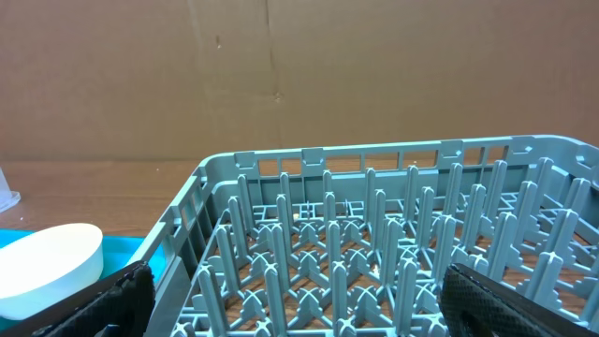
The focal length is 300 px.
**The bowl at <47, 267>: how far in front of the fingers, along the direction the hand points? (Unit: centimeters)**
Roughly 17.6 centimeters

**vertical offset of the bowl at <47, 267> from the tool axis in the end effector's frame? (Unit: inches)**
6.3 inches down

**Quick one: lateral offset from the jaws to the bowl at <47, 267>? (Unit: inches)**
10.6 inches to the left

